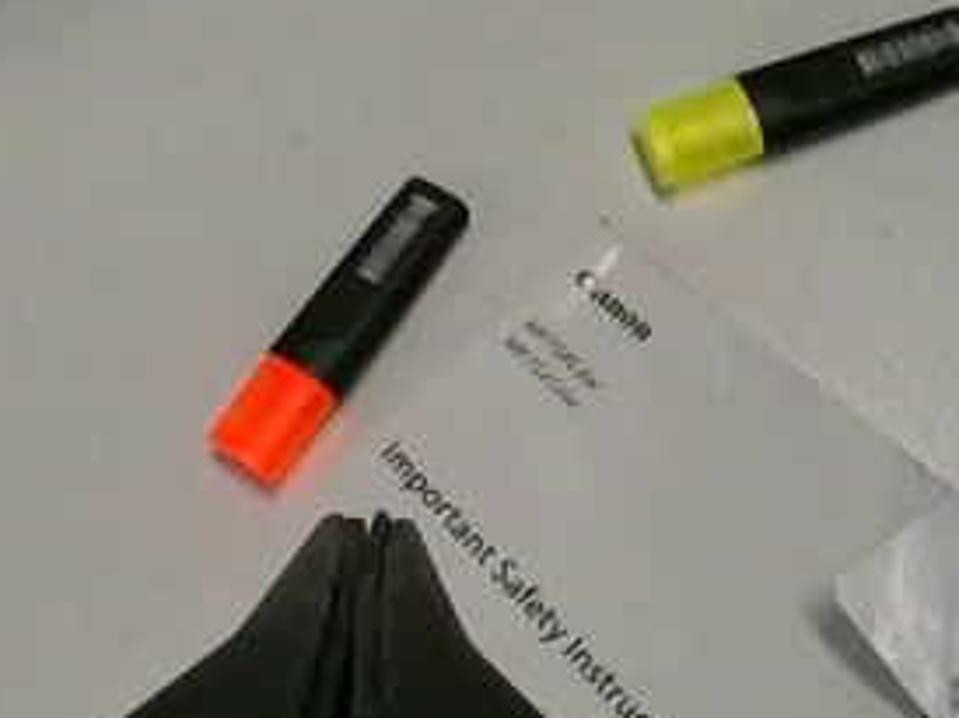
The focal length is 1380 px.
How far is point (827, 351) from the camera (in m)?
0.396
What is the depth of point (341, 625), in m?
0.111
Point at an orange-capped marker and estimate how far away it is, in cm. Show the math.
Location: (351, 309)
Edge pixels: (240, 463), (443, 191)
Size in pixels = sqrt((443 - 240)**2 + (463 - 191)**2) = 339 px
Real size ~ 10.4 cm
Distance from the camera = focal length * real size / size in pixels = 1380 * 10.4 / 339 = 42.3 cm
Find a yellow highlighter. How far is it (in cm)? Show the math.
Location: (782, 106)
Edge pixels: (797, 56), (826, 135)
Size in pixels = sqrt((826 - 797)**2 + (135 - 56)**2) = 84 px
Real size ~ 2.6 cm
Distance from the camera = focal length * real size / size in pixels = 1380 * 2.6 / 84 = 42.7 cm
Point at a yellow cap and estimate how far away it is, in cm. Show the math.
Location: (694, 134)
Edge pixels: (645, 157), (753, 114)
Size in pixels = sqrt((753 - 645)**2 + (157 - 114)**2) = 116 px
Real size ~ 3.4 cm
Distance from the camera = focal length * real size / size in pixels = 1380 * 3.4 / 116 = 40.4 cm
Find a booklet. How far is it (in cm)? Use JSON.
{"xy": [719, 579], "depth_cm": 35.7}
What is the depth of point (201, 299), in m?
0.441
